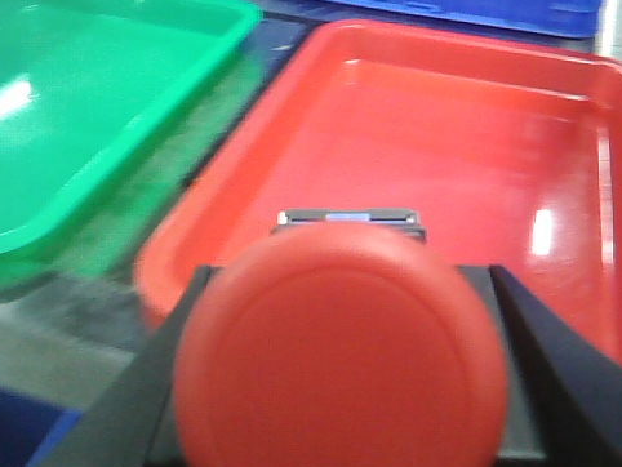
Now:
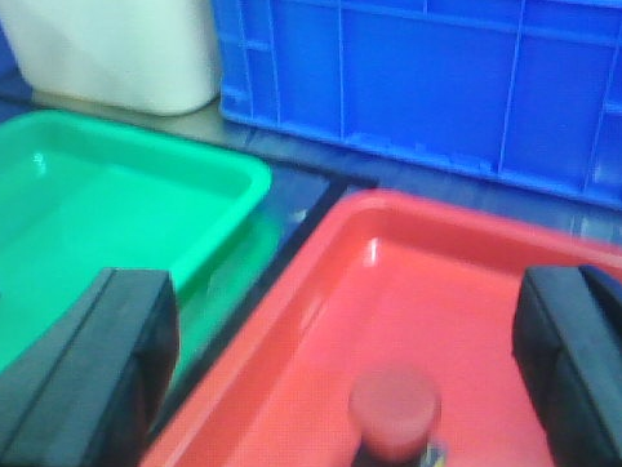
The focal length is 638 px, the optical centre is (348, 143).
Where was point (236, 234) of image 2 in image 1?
[235, 55]
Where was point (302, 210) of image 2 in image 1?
[283, 45]
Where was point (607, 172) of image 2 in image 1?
[532, 1]
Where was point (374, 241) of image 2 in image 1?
[351, 60]
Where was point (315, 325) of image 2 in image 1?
[314, 109]
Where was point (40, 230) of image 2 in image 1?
[55, 58]
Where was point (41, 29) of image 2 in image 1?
out of view
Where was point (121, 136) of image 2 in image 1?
out of view
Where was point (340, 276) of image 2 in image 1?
[328, 79]
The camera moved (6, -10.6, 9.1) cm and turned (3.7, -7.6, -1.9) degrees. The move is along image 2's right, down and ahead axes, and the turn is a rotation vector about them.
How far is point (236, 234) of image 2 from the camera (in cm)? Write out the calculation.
In image 1: (235, 55)
Lens distortion: small
With the camera's turn undone = (235, 55) rotated by (-3.7, 7.6, 1.9) degrees = (323, 95)
Disparity in y = 95 - 234 = -139 px
Pixels from centre = 95 - 143 = -48 px
Depth = (focal length * move down - pixels from centre * move ahead) / disparity = (638 * (-10.6) - (-48) * 9.1) / (-139) = (-6762.8 - (-436.8)) / (-139) = -6326 / (-139) = 45.5 cm
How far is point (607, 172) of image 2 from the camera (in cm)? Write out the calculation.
In image 1: (532, 1)
Lens distortion: small
With the camera's turn undone = (532, 1) rotated by (-3.7, 7.6, 1.9) degrees = (629, 46)
Disparity in y = 46 - 172 = -126 px
Pixels from centre = 46 - 143 = -97 px
Depth = (focal length * move down - pixels from centre * move ahead) / disparity = (638 * (-10.6) - (-97) * 9.1) / (-126) = (-6762.8 - (-882.7)) / (-126) = -5880.1 / (-126) = 46.7 cm
